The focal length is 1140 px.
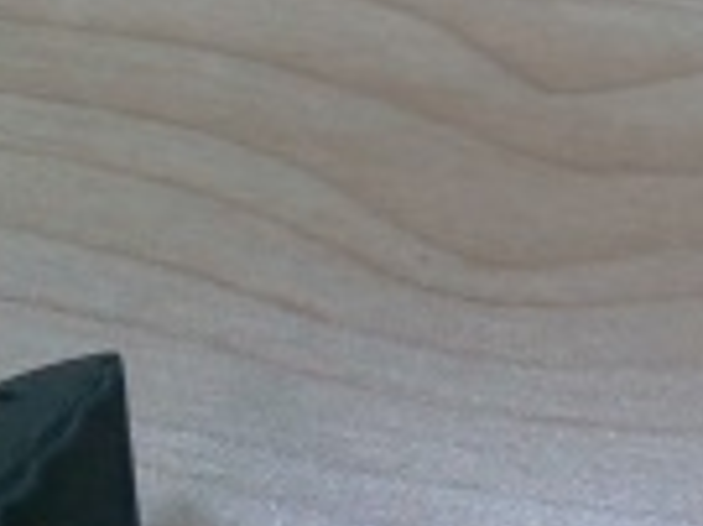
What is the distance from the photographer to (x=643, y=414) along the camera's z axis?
109mm

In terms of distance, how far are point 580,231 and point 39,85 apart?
6.6cm

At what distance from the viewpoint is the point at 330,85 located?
13.5cm

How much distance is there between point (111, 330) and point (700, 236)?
6.3 centimetres

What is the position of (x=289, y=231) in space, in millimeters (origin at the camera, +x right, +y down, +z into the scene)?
(-6, -3, 125)

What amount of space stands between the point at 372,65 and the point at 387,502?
55 mm

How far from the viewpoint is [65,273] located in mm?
125

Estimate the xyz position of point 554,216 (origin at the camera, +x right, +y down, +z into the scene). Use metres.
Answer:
(0.022, -0.005, 0.122)

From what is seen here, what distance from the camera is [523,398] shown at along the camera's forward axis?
111mm

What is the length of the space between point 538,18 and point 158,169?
4.9 cm

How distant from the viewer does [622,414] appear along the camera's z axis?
0.11 meters

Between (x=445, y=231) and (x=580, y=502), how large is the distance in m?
0.03

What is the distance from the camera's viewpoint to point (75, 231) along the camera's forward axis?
0.13m

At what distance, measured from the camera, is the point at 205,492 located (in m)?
0.11

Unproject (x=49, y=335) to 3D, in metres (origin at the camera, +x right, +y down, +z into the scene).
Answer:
(-0.031, 0.008, 0.121)

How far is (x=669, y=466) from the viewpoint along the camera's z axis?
0.11m

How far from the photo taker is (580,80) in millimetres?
132
